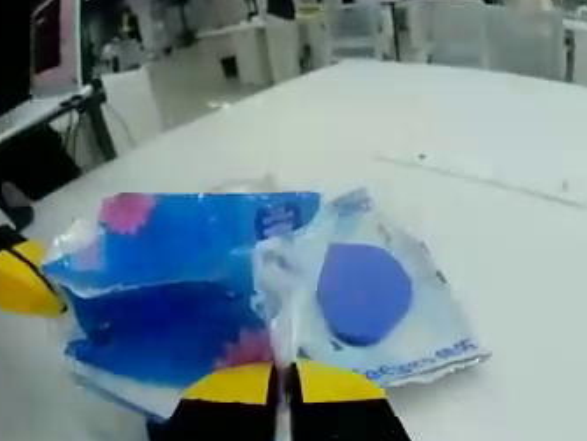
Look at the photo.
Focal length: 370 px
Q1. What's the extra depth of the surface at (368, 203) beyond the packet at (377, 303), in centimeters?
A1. 9.3 cm

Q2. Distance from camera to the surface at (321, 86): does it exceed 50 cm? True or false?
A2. True

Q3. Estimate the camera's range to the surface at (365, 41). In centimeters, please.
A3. 275.0 cm

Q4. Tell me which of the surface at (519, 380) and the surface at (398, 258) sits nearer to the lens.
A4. The surface at (519, 380)

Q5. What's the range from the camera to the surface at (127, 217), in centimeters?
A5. 18.0 cm

